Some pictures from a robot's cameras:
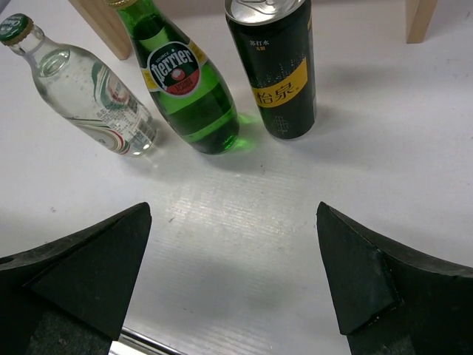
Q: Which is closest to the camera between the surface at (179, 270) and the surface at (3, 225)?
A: the surface at (179, 270)
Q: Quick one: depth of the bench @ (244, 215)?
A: 11.3 inches
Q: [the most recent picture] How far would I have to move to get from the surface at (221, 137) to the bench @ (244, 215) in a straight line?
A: 3.2 inches
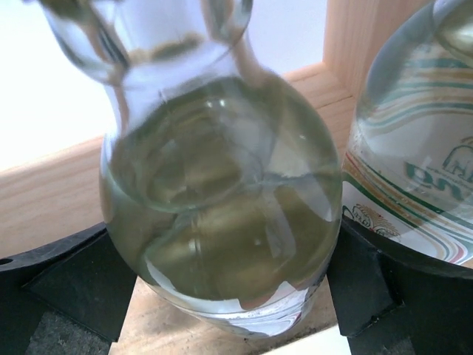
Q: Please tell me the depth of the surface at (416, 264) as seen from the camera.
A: 2.9 inches
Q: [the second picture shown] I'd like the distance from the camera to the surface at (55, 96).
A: 8.5 inches
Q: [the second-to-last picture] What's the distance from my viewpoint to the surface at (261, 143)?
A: 12.4 inches
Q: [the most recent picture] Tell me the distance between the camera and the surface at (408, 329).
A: 2.7 inches
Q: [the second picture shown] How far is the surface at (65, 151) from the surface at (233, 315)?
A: 9.2 inches
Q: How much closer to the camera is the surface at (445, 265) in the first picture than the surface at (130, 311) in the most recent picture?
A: 3.7 inches
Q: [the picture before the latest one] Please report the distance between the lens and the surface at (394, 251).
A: 3.4 inches
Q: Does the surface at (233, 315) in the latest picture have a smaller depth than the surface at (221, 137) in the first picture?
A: yes
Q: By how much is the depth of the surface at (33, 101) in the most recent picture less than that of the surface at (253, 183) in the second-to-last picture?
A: 3.3 inches
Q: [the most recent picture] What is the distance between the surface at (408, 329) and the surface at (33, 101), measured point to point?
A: 10.2 inches
